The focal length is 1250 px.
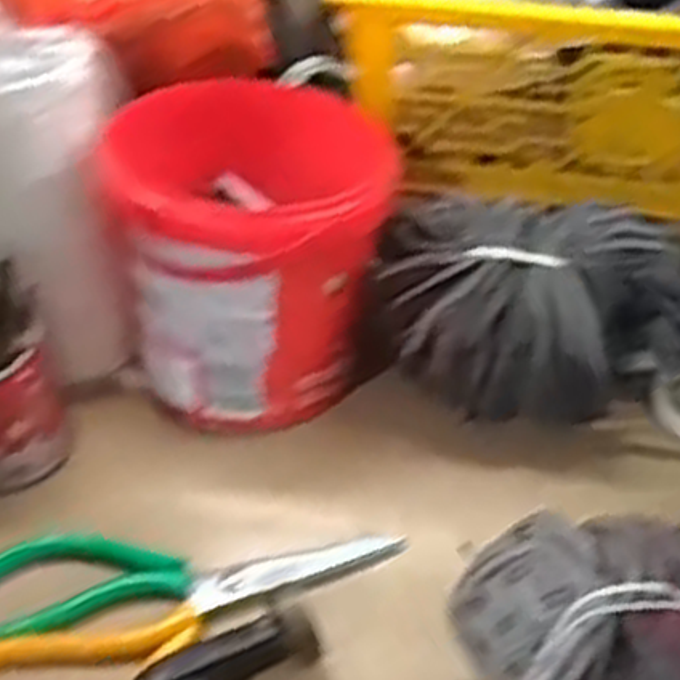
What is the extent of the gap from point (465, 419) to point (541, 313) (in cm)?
6.8

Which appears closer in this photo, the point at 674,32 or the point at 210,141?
the point at 674,32

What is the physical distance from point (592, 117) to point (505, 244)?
0.08 meters

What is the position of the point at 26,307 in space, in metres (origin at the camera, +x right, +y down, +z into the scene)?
(-0.143, -0.014, 0.588)

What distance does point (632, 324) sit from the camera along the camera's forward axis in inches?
24.21

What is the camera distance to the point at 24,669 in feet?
1.72

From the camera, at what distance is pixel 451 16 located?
1.890 feet

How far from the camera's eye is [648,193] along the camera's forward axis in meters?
0.62

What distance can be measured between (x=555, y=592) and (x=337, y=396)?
200 millimetres

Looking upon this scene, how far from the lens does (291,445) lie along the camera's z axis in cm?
60.5

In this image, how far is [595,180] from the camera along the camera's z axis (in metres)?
0.62

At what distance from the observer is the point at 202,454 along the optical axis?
60.8 centimetres

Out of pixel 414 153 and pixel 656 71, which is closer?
pixel 656 71

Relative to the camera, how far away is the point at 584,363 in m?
0.55

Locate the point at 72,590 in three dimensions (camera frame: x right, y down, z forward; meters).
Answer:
(-0.117, 0.110, 0.552)

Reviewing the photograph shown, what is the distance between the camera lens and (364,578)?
0.55m

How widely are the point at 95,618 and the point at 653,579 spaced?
0.24 meters

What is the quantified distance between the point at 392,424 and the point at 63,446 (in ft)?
0.52

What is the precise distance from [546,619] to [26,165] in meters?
0.31

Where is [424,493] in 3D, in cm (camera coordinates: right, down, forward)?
(3.9, 7.1, 58.0)
